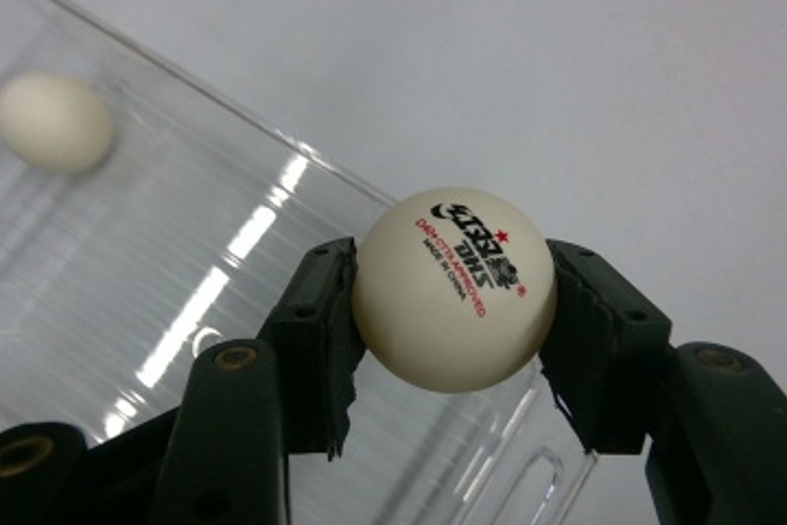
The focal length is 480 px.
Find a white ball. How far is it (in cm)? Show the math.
Position in the image: (51, 114)
Opposite edges: (53, 73), (53, 171)
Size in pixels = 171 − 73 = 98 px
True size ≈ 3.9 cm
Depth = focal length × true size ÷ size in pixels = 480 × 3.9 ÷ 98 = 19.1 cm
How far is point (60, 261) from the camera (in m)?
0.210
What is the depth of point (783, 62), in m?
0.232
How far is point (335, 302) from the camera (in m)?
0.082
